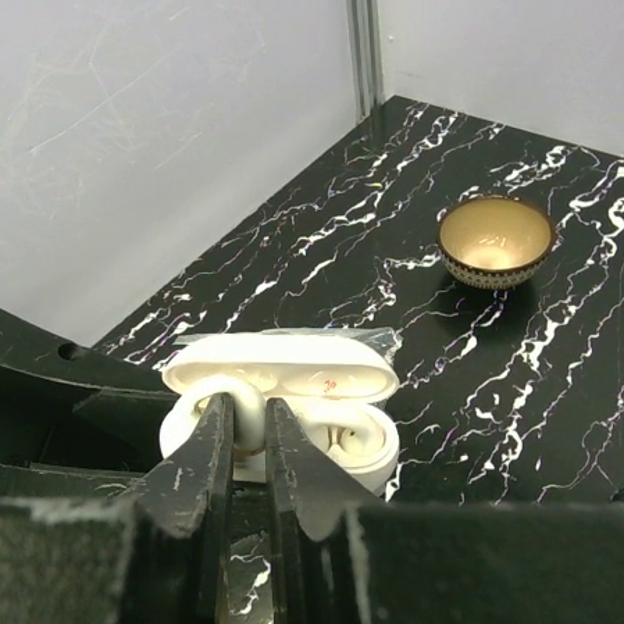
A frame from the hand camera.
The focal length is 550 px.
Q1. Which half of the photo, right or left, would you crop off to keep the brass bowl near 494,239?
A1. left

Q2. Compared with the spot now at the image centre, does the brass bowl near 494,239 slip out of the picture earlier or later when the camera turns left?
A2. earlier

